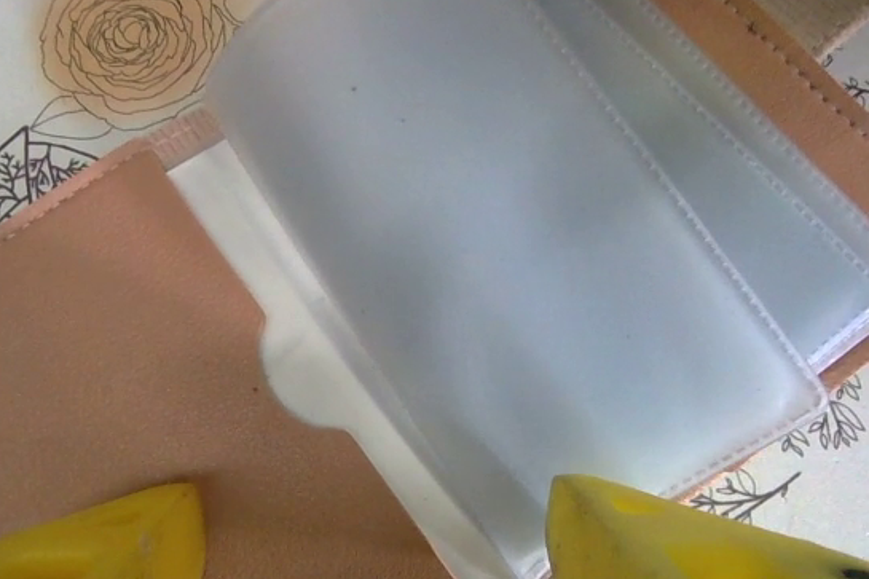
Estimate the sideways and vertical offset of the card holder at x=90, y=362 from the gripper's line of sight. (in centimeters) Answer in JSON. Use signs: + is right and up.
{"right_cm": -4.7, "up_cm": 1.6}
What's the approach-axis offset to the card holder at x=90, y=362 from the fingertips in centimeters? Answer in JSON.
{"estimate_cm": 1.6}
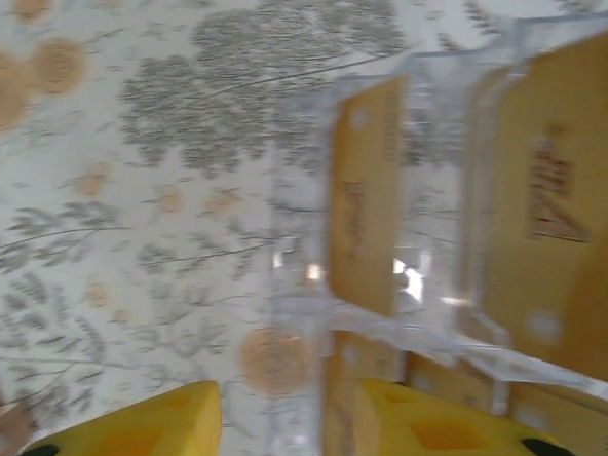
Estimate the sideways and vertical offset of the credit cards at x=367, y=205 from the gripper's line of sight. (in centimeters) Answer in JSON. Count right and up as positive.
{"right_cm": 3.2, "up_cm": 2.1}
What's the approach-axis offset to the credit cards at x=367, y=205 from the fingertips in centimeters? Answer in JSON.
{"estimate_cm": 7.6}
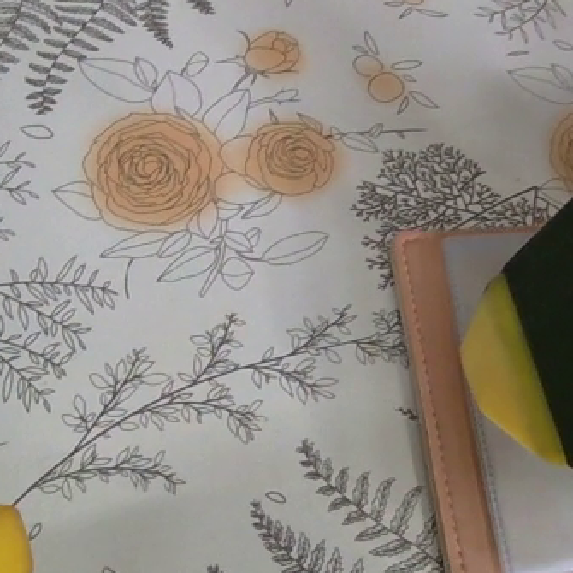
What's the approach-axis offset to the card holder at x=430, y=443 from the fingertips in centimeters? Answer in JSON.
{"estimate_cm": 7.6}
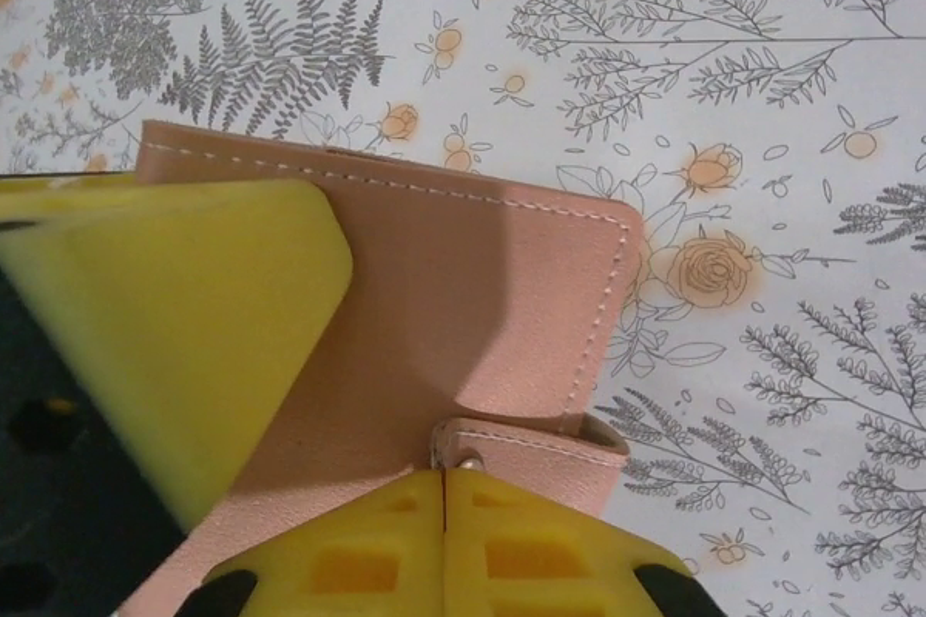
What's the approach-axis offset to the card holder at x=463, y=290 from the fingertips in centimeters? Answer in JSON.
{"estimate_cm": 1.3}
